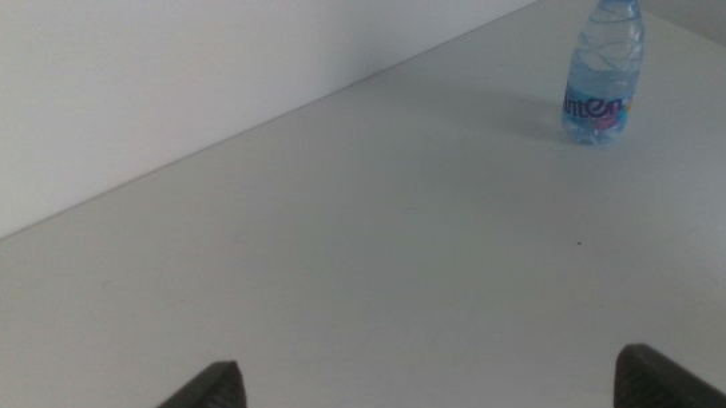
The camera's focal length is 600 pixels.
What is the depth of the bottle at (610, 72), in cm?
54.5
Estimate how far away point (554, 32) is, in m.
0.754
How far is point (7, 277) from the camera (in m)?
0.536
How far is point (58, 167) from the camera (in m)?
0.552
